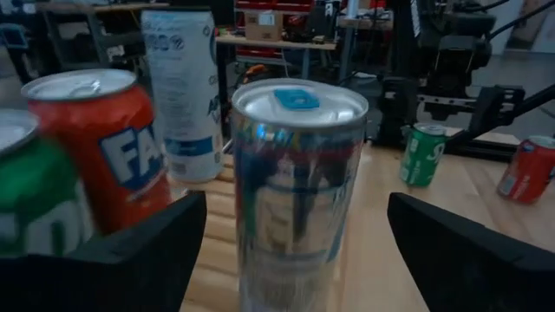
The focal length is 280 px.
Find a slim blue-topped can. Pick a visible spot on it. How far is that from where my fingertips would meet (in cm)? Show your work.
Where the fingertips would meet: at (305, 207), depth ~ 11.0 cm
Slim blue-topped can: at (297, 186), depth ~ 9.9 cm
Forward = object depth - fingertip depth = 9.9 - 11.0 = -1.1 cm
Right of the fingertips ~ -0.4 cm
Down from the fingertips ~ -0.9 cm
Total distance = sqrt(forward**2 + right**2 + down**2) = sqrt((-1.1)**2 + (-0.4)**2 + (-0.9)**2) = 1.5 cm
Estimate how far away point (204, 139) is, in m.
0.257
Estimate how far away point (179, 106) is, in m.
0.236
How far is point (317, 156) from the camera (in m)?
0.093
